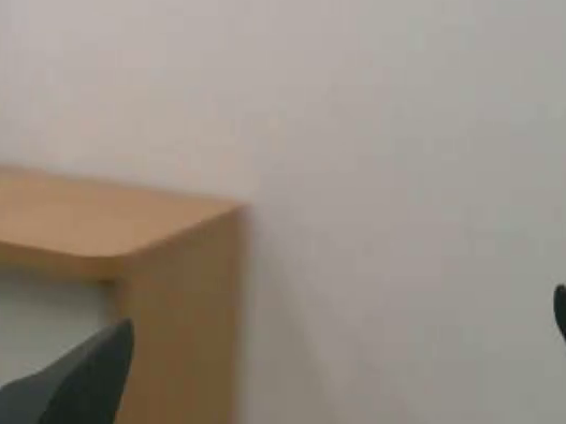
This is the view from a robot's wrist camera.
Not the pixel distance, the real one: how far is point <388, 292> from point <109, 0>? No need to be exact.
~45 cm.

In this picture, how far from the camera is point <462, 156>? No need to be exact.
~61 cm.

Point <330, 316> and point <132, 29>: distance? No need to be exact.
~37 cm.

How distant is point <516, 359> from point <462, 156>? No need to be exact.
~20 cm.

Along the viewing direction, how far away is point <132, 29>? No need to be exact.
~69 cm.

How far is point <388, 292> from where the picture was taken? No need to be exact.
~64 cm.

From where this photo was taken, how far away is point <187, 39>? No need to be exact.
~67 cm.

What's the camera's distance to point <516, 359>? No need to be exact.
~61 cm.

